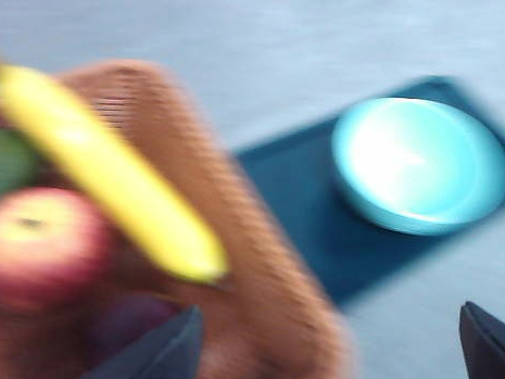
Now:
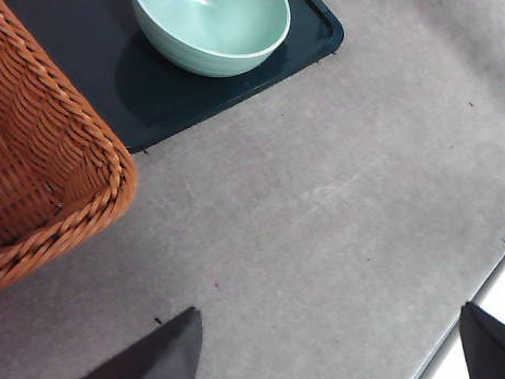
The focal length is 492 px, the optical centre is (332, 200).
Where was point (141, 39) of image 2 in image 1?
[343, 196]
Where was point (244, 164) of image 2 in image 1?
[441, 324]
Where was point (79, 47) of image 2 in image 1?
[292, 208]
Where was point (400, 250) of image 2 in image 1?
out of view
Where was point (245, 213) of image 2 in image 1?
out of view
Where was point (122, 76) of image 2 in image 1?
[326, 234]
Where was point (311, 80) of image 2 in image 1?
out of view
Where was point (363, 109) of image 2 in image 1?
out of view
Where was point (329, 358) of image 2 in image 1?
out of view
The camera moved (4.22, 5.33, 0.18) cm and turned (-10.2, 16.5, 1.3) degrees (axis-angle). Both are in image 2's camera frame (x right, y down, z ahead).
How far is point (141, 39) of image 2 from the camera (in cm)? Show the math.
Match in image 1: (343, 196)
Lens distortion: small
Corrected for the turn = (343, 196) rotated by (10.2, -16.5, -1.3) degrees = (196, 106)
Disparity in y = 106 - 39 = 67 px
Pixels from centre = 106 - 200 = -94 px
Depth = (focal length * move down - pixels from centre * move ahead) / disparity = (492 * 5.33 - (-94) * 0.18) / 67 = (2622.36 - (-16.92)) / 67 = 2639.28 / 67 = 39.4 cm
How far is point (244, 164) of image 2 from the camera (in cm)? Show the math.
Match in image 1: (441, 324)
Lens distortion: small
Corrected for the turn = (441, 324) rotated by (10.2, -16.5, -1.3) degrees = (298, 231)
Disparity in y = 231 - 164 = 67 px
Pixels from centre = 231 - 200 = 31 px
Depth = (focal length * move down - pixels from centre * move ahead) / disparity = (492 * 5.33 - 31 * 0.18) / 67 = (2622.36 - 5.58) / 67 = 2616.78 / 67 = 39.1 cm
